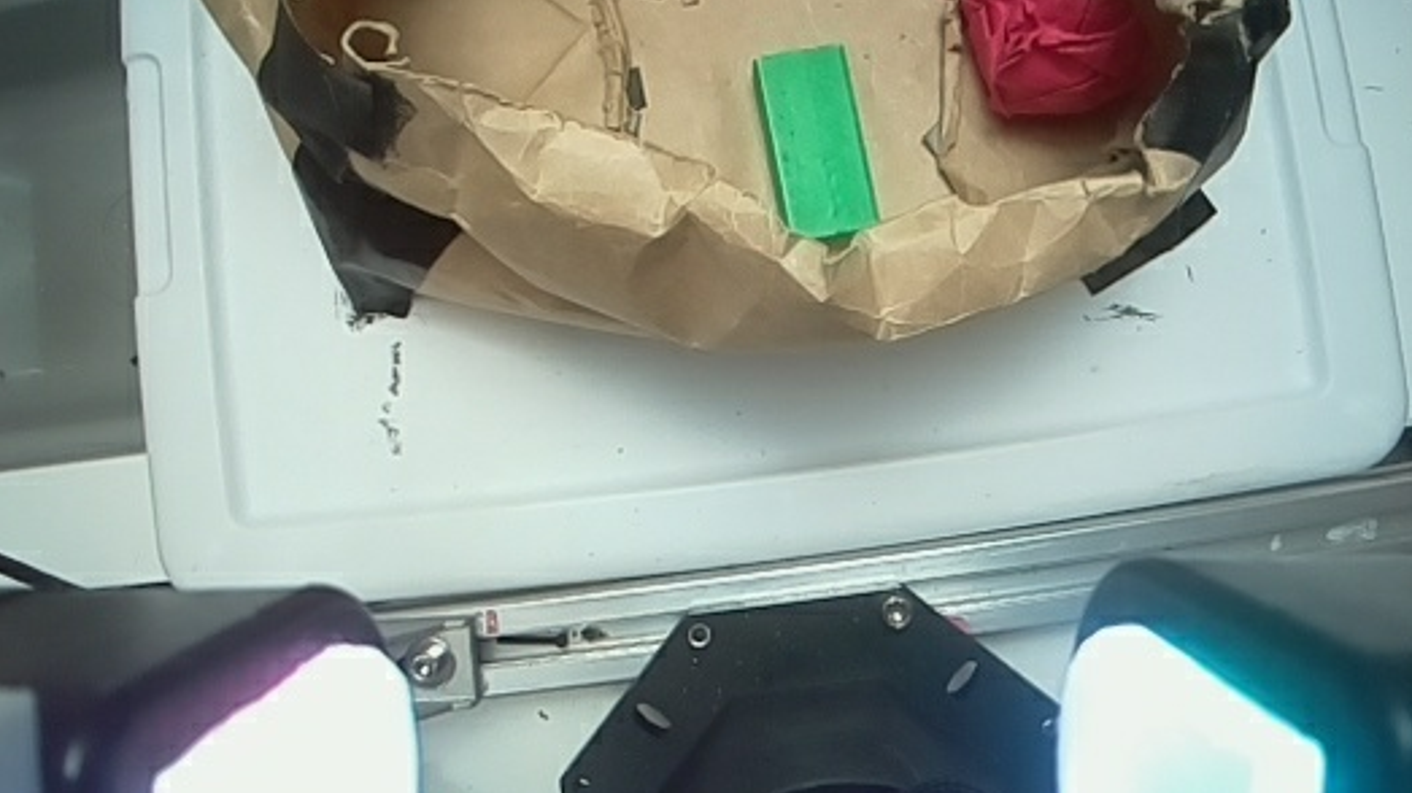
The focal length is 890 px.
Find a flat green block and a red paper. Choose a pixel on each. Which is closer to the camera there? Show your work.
Flat green block: pixel (819, 138), depth ≈ 28.5 cm
Red paper: pixel (1056, 36), depth ≈ 24.7 cm
Comparison: 24.7 < 28.5
Answer: red paper
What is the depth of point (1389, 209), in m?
0.296
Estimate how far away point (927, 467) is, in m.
0.290
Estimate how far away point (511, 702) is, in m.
0.286
